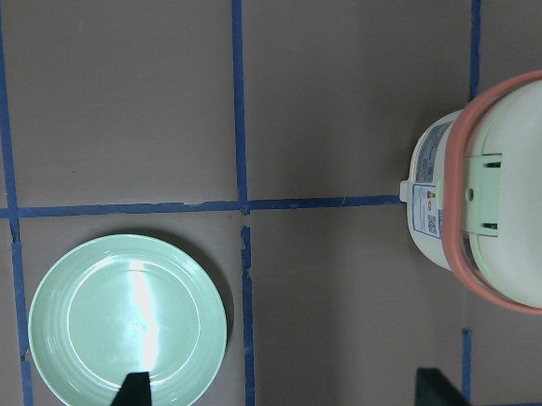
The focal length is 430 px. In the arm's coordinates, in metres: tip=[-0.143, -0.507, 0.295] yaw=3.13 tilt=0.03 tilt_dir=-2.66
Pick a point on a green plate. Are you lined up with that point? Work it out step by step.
Green plate: at (128, 327)
Spot straight below the gripper: (251, 252)
Offset right in the picture ≈ -0.134 m
Offset up in the picture ≈ -0.079 m
Picture right, in the arm's axes = (cos(yaw), sin(yaw)) = (cos(3.13), sin(3.13)) = (-1.000, 0.012)
Picture up, in the arm's axes = (-sin(yaw), cos(yaw)) = (-0.012, -1.000)
Move = offset right · picture right + offset up · picture up = -0.134 · (-1.000, 0.012) + (-0.079) · (-0.012, -1.000) = (0.135, 0.077) m
Target = tip + move = (-0.143, -0.507) + (0.135, 0.077) = (-0.008, -0.430) m
Distance to move = √(0.135² + 0.077²) = 0.155 m
Lined up (within 0.02 m)? 0.155 ≥ 0.02, so no
